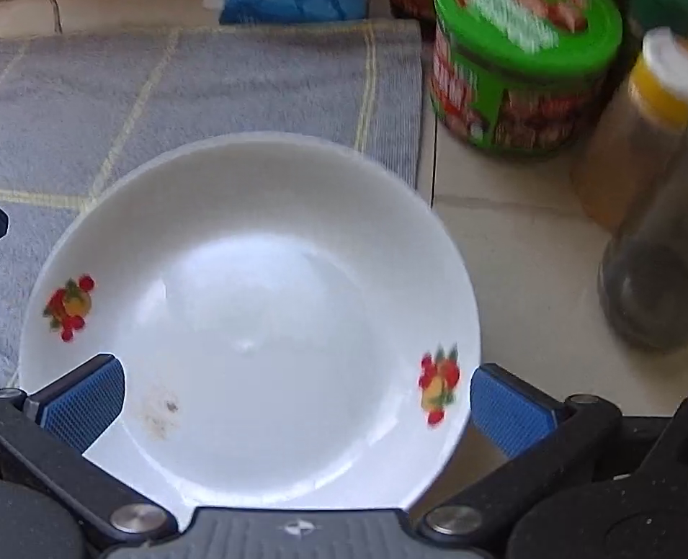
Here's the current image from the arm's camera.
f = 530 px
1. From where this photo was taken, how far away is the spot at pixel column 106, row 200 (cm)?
Approximately 22.1 centimetres
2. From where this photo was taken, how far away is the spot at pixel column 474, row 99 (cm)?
Approximately 26.0 centimetres
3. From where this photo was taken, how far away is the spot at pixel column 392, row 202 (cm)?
Approximately 21.7 centimetres
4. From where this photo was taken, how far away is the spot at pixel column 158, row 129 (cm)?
Approximately 30.4 centimetres
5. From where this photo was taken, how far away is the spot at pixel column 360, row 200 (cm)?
Approximately 22.6 centimetres
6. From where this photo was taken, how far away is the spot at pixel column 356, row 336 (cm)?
Approximately 22.4 centimetres
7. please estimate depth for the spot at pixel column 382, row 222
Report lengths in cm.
Approximately 22.2 centimetres
